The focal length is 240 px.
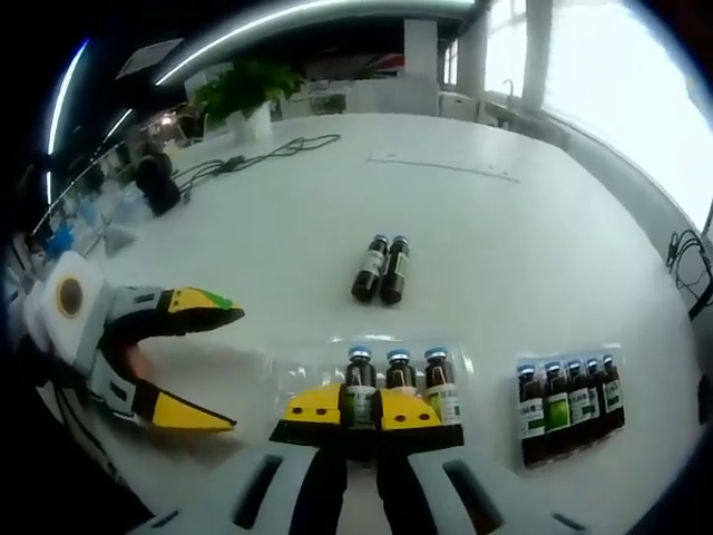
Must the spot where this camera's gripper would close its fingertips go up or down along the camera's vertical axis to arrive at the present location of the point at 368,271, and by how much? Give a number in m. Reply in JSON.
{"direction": "up", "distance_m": 0.055}

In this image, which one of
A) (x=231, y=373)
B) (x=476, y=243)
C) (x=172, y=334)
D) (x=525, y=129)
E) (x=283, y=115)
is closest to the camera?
(x=172, y=334)

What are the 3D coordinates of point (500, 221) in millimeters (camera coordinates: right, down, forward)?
(168, -63, 257)

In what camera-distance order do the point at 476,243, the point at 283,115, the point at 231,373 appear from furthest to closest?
the point at 283,115 → the point at 476,243 → the point at 231,373

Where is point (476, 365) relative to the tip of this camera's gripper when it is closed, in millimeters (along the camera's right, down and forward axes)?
(65, 10, 15)

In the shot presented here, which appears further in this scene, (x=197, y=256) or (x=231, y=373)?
(x=197, y=256)

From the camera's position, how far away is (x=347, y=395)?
97 mm

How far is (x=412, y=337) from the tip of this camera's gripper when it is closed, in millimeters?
42

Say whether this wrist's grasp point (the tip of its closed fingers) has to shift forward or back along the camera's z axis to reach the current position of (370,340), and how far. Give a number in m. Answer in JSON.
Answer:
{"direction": "forward", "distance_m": 0.035}

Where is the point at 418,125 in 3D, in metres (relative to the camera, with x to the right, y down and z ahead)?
(0.163, -0.467, 0.634)

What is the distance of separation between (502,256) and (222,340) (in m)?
0.28

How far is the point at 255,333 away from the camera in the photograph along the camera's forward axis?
167 millimetres

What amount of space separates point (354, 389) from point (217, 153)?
86.6 centimetres

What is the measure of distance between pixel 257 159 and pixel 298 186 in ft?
0.78

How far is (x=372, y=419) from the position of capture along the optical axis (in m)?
0.09

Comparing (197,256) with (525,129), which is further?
(525,129)

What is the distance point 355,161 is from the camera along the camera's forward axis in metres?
0.40

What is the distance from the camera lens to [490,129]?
0.68 metres

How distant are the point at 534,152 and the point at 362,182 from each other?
0.61 metres

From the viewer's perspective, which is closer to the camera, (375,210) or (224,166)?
(375,210)

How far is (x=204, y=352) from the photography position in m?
0.15

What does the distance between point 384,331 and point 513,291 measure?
123 millimetres

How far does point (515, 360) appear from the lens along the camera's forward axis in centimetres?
14.1

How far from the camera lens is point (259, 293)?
0.641 feet

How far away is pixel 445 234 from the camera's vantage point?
24.0cm

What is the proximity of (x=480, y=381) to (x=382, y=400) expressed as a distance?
0.09m

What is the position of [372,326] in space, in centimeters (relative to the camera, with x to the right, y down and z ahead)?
(0.4, 4.0, 17.1)
